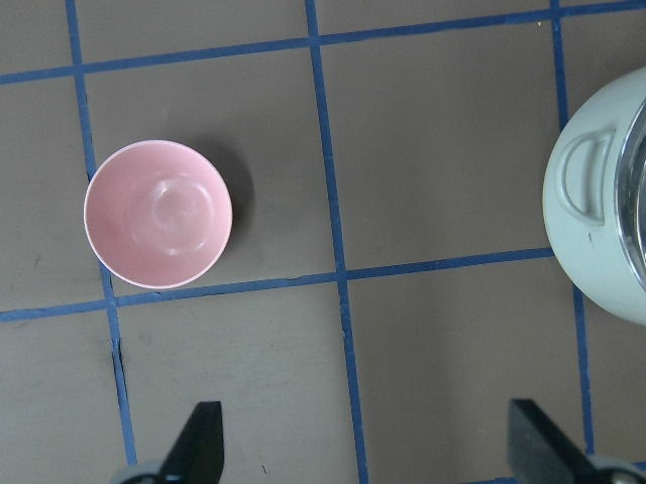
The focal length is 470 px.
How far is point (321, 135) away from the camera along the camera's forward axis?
1.551ft

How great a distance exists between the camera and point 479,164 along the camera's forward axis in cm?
47.4

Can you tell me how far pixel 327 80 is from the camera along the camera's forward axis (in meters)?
0.470

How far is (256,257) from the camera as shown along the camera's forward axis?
0.479m

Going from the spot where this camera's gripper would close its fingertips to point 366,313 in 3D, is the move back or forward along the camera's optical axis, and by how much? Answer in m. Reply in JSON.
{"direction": "forward", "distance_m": 0.321}

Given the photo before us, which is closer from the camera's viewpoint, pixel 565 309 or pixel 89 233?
pixel 89 233

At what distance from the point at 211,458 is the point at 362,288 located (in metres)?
0.356

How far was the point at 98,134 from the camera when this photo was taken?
0.474 meters

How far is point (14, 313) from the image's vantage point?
0.483 metres

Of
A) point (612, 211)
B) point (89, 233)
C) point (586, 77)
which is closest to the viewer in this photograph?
point (612, 211)

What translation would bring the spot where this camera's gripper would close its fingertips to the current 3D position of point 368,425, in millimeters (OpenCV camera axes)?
(31, 134, 327)

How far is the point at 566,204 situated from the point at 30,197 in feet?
1.648

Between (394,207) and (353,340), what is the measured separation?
144 mm

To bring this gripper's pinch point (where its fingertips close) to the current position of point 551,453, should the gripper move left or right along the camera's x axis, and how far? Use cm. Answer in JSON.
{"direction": "right", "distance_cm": 4.4}

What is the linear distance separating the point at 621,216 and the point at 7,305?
576 millimetres

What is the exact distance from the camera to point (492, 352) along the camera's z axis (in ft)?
1.584

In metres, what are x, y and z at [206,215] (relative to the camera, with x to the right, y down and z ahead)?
(-0.121, -0.026, 0.468)

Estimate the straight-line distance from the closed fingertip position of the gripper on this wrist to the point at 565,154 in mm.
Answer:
288

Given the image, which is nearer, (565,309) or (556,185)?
(556,185)

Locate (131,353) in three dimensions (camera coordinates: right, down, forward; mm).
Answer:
(-203, 117, 485)

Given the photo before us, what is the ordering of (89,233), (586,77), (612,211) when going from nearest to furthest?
(612,211) → (89,233) → (586,77)

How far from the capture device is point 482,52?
468 millimetres

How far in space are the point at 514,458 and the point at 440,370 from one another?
0.356 metres

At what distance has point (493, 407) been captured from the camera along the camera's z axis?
1.594 ft

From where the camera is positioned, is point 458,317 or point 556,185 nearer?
point 556,185

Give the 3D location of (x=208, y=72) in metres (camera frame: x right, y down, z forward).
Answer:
(-0.120, -0.170, 0.470)

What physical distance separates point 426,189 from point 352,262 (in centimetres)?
10.6
